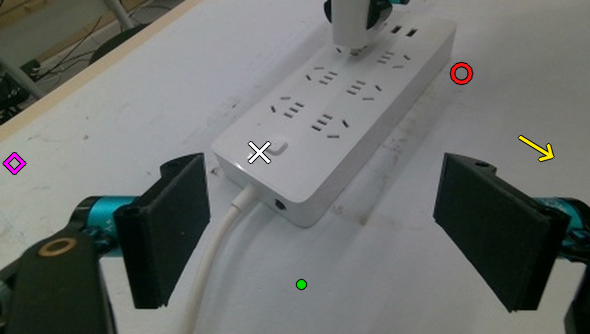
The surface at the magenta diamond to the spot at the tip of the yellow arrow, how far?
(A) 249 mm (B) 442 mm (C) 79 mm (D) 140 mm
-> (B) 442 mm
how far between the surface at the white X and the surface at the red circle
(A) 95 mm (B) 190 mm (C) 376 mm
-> (B) 190 mm
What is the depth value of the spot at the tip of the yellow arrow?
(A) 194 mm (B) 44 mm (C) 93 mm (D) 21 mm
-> (A) 194 mm
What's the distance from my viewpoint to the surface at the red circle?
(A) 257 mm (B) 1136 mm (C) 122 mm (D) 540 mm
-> (A) 257 mm
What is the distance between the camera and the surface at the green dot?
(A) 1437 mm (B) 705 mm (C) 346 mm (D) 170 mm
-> (D) 170 mm
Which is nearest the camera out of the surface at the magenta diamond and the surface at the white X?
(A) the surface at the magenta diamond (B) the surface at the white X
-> (B) the surface at the white X
